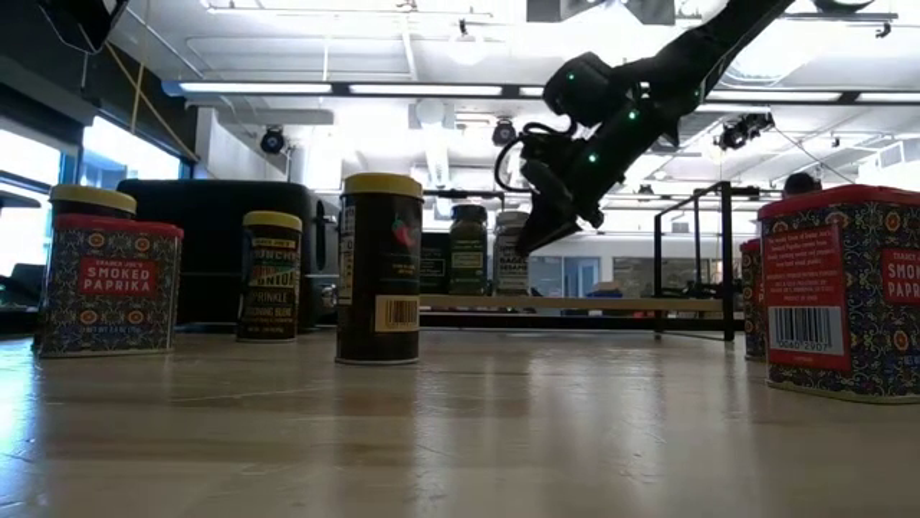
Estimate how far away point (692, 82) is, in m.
0.47
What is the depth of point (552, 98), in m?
0.55
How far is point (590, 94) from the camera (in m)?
0.51
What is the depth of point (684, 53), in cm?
46.4
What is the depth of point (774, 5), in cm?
45.1
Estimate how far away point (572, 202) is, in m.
0.47
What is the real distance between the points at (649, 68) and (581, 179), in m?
0.13
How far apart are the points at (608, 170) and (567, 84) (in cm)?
11.1
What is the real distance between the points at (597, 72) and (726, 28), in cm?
12.7
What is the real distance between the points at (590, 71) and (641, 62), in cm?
6.0
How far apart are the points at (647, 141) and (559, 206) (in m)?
0.13
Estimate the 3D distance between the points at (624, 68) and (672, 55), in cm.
4.6
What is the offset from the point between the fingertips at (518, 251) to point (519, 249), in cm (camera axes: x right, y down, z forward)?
0.1, -0.2, -1.0
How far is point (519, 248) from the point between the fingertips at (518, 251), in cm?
1.0
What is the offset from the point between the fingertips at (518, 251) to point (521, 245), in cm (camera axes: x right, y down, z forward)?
0.2, -0.7, -1.2
